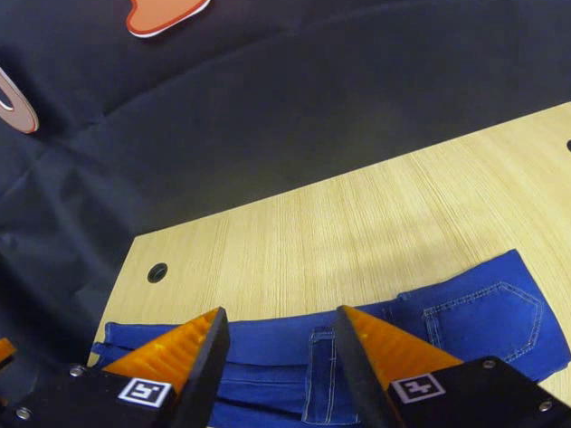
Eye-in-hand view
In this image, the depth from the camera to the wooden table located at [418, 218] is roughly 36.9 centimeters.
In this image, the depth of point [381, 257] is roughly 35.1 centimeters.
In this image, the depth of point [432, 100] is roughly 36.1 centimeters.
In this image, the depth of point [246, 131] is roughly 40.3 centimeters.
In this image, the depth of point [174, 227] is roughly 60.5 centimeters.
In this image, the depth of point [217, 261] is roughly 47.3 centimeters.
